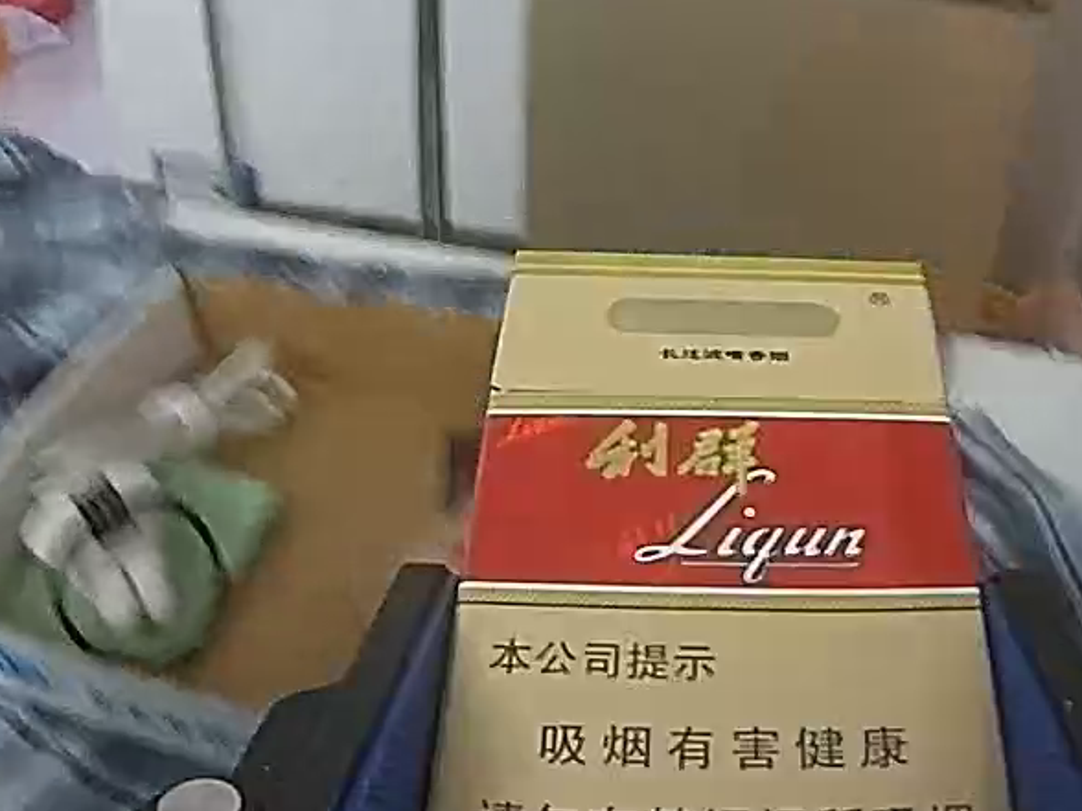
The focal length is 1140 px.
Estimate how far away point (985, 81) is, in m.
1.089
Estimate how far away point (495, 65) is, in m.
1.716
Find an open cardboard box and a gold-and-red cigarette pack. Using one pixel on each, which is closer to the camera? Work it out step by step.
Open cardboard box: at (346, 471), depth ≈ 39.0 cm
Gold-and-red cigarette pack: at (722, 596), depth ≈ 11.3 cm
Comparison: 11.3 < 39.0
Answer: gold-and-red cigarette pack
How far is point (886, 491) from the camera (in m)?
0.123
